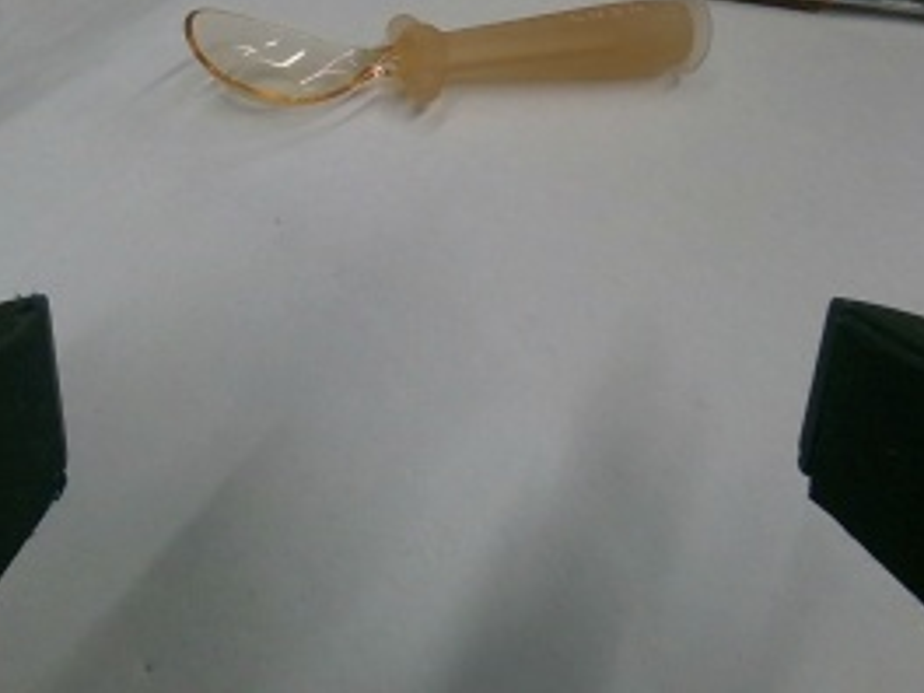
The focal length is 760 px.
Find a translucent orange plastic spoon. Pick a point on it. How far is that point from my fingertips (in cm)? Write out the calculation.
Where the fingertips would meet: at (428, 323), depth: about 11.4 cm
Translucent orange plastic spoon: at (628, 40), depth: about 18.9 cm
Forward = object depth - fingertip depth = 18.9 - 11.4 = 7.5 cm
Right of the fingertips: about 5.6 cm
Down from the fingertips: about -6.6 cm
Straight-line distance = sqrt(forward^2 + right^2 + down^2) = sqrt(7.5^2 + 5.6^2 + (-6.6)^2) = 11.5 cm
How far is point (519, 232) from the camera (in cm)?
16.4
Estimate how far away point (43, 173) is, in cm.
16.2
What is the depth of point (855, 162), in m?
0.19
